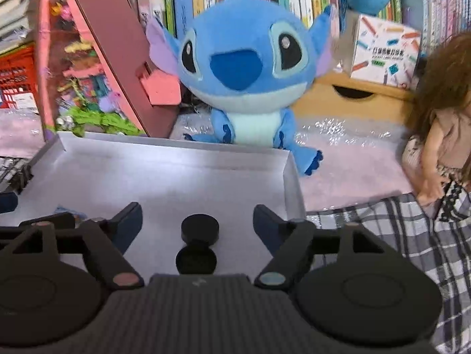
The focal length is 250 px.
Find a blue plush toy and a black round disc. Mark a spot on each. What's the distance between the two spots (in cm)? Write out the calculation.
Blue plush toy: at (248, 57), depth ~ 19.9 cm
Black round disc: at (200, 227), depth ~ 21.0 cm
Offset across the image ~ 15.1 cm
Depth offset = 21.0 - 19.9 = 1.1 cm
Distance = sqrt(offset across the image**2 + depth offset**2) = sqrt(15.1**2 + 1.1**2) = 15.1 cm
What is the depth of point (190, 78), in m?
0.246
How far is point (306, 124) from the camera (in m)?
0.331
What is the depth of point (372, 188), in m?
0.246
